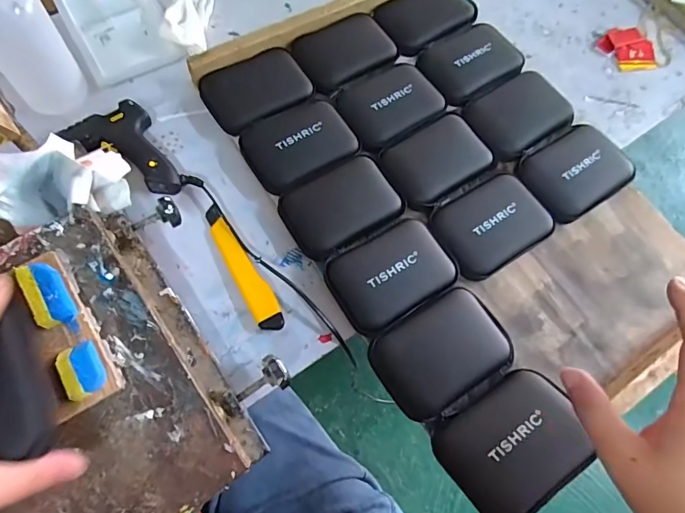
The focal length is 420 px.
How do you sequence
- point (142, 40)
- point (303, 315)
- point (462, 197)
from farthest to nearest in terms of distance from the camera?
point (142, 40)
point (462, 197)
point (303, 315)

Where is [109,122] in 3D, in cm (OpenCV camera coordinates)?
(-28.6, -16.3, 49.5)

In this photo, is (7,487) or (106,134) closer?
(7,487)

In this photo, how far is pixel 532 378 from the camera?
0.433 m

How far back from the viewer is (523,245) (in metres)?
0.493

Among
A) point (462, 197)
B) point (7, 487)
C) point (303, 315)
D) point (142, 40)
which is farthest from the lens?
point (142, 40)

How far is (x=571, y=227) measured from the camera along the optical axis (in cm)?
53.2

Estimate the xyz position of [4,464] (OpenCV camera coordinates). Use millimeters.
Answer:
(-222, 137, 262)

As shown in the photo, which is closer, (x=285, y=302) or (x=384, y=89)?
(x=285, y=302)

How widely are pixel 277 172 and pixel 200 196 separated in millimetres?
100

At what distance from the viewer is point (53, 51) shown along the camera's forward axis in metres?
0.469

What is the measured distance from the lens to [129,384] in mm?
348

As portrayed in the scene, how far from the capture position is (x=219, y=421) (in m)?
0.353

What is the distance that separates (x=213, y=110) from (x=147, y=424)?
0.367m

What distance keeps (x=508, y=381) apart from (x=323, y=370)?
0.690 meters

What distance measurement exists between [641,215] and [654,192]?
108.4cm

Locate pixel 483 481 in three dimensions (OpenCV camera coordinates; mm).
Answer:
(121, 195, 373)

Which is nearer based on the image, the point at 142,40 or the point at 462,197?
the point at 462,197

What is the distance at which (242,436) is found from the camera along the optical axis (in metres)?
0.387

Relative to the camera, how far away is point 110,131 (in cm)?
48.9

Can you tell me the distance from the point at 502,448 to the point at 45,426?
1.218 feet

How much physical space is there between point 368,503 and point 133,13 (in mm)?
699

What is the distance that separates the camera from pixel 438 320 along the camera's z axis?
444 millimetres
